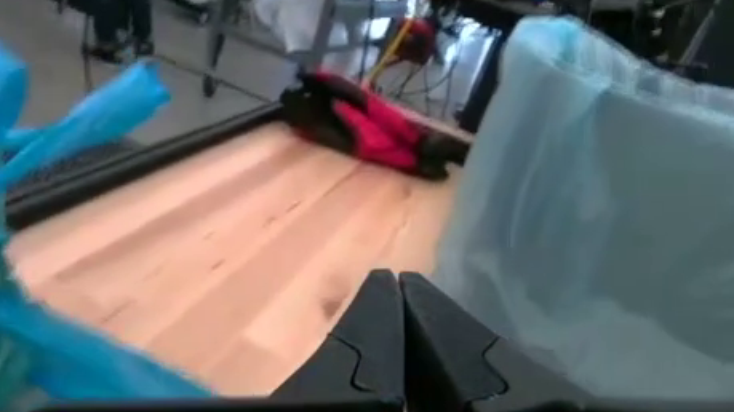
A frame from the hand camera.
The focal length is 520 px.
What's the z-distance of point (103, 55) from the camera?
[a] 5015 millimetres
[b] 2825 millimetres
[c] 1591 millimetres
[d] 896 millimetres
[b]

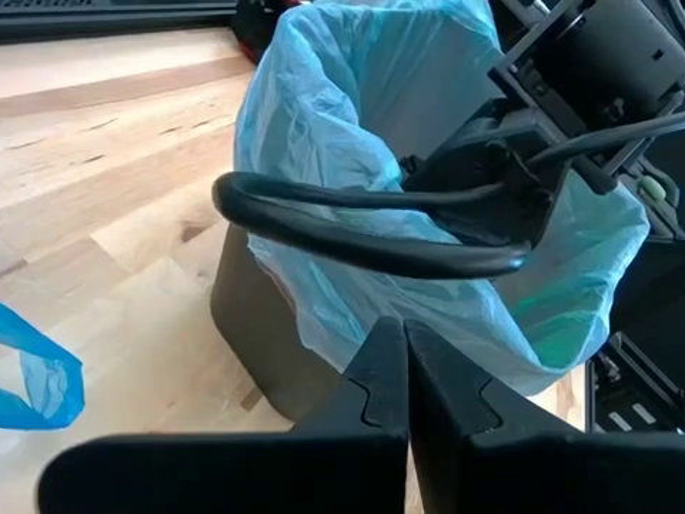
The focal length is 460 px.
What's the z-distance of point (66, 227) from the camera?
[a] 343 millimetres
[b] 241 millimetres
[a]

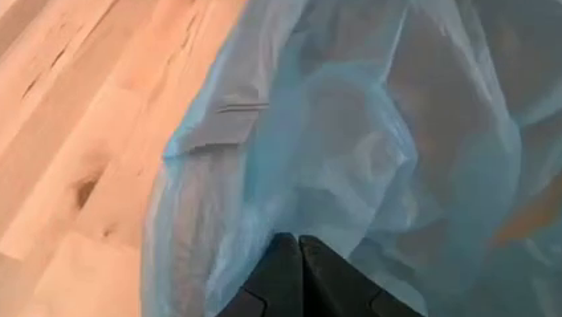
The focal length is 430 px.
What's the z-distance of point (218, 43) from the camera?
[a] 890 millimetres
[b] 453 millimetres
[b]

